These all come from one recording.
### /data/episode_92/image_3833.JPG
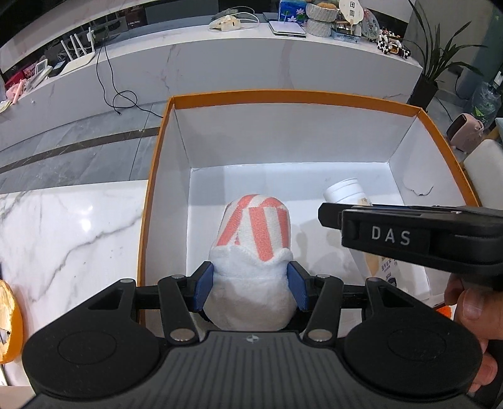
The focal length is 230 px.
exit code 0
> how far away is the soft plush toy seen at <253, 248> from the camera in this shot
14.0cm.
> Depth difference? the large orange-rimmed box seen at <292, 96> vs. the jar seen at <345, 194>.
4.5cm.
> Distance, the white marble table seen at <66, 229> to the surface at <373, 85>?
134.3cm.
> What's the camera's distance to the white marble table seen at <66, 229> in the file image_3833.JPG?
25.2cm.
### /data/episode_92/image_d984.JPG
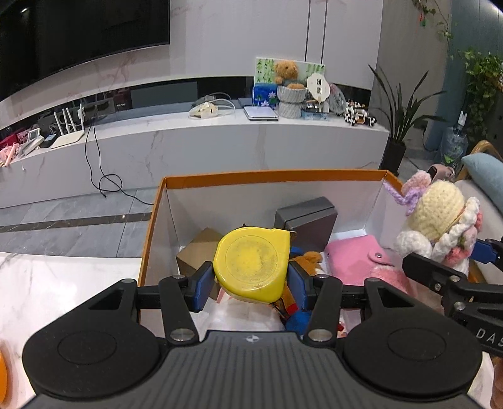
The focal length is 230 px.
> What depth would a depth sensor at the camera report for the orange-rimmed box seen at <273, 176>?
26.4cm.
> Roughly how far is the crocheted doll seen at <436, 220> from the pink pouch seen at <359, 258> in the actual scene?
15.1cm.
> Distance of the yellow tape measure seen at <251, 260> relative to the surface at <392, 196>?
24.3cm.
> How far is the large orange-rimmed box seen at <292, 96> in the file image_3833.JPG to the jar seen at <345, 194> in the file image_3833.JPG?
11.4cm.
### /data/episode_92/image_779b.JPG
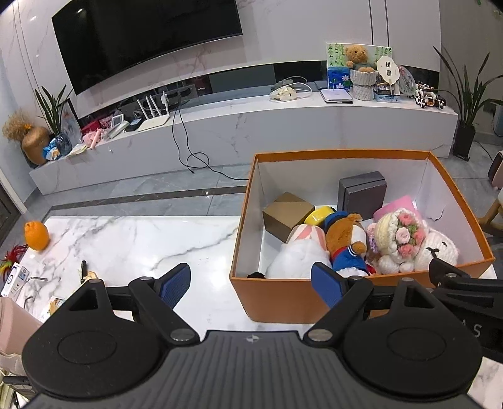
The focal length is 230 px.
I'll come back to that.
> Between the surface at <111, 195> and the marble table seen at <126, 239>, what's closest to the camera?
The marble table seen at <126, 239>.
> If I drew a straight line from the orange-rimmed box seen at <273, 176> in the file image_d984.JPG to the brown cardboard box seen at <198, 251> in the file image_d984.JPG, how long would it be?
11.9cm.
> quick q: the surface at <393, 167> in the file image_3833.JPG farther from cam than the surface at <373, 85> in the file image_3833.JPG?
No.
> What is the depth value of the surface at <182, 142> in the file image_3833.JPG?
24.8cm.
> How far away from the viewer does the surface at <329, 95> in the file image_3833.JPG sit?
21.0cm.
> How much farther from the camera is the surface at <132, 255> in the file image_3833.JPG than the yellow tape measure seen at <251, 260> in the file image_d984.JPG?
10.0cm.
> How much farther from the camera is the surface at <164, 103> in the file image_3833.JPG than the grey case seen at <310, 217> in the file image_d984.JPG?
75.2cm.
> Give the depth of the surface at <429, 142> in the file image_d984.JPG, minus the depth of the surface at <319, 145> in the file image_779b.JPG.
37.8cm.
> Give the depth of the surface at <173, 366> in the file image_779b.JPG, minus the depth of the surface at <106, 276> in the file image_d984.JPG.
-22.1cm.
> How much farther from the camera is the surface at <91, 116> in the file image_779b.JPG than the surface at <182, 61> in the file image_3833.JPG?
58.3cm.
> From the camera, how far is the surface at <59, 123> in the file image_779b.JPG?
129.0cm.
